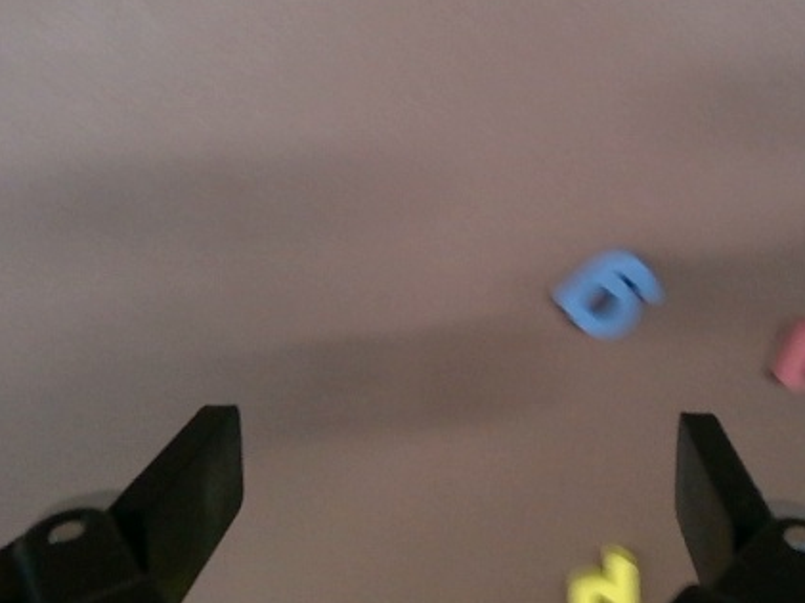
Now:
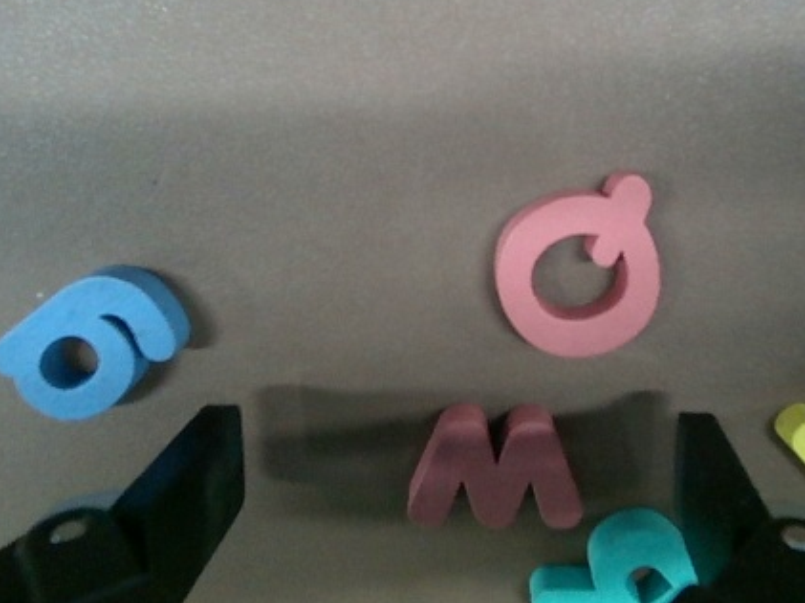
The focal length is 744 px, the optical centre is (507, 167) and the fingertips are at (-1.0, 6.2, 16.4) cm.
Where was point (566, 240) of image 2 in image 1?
out of view
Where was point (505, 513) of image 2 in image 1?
out of view
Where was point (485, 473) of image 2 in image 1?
out of view
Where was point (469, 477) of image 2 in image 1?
out of view
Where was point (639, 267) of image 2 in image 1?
out of view
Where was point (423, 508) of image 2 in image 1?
[788, 377]
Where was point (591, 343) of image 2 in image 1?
out of view
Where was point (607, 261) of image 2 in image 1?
out of view
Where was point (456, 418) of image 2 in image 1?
[803, 327]
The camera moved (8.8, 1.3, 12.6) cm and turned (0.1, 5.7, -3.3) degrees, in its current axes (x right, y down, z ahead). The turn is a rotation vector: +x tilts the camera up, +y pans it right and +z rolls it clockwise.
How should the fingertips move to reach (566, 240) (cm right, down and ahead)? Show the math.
In image 1: out of view, so can't triangulate
Estimated depth ≈ 15.1 cm
Right of the camera = (x − centre x) × depth / focal length = (566 − 507) × 15.1 / 744 = 1.2 cm
Down from the camera = (y − centre y) × depth / focal length = (240 − 167) × 15.1 / 744 = 1.5 cm
Offset = (right, down, depth) − fingertips = (1.2, 1.5, 15.1) − (-1.0, 6.2, 16.4) = (2.2, -4.7, -1.3) cm
Would the fingertips close on that exact spot? no
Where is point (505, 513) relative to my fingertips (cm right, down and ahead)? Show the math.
In image 1: out of view, so can't triangulate
Estimated depth ≈ 15.2 cm
Right of the camera = (x − centre x) × depth / focal length = (505 − 507) × 15.2 / 744 = 0.0 cm
Down from the camera = (y − centre y) × depth / focal length = (513 − 167) × 15.2 / 744 = 7.1 cm
Offset = (right, down, depth) − fingertips = (0.0, 7.1, 15.2) − (-1.0, 6.2, 16.4) = (1.0, 0.9, -1.2) cm
Would the fingertips close on that exact spot? yes
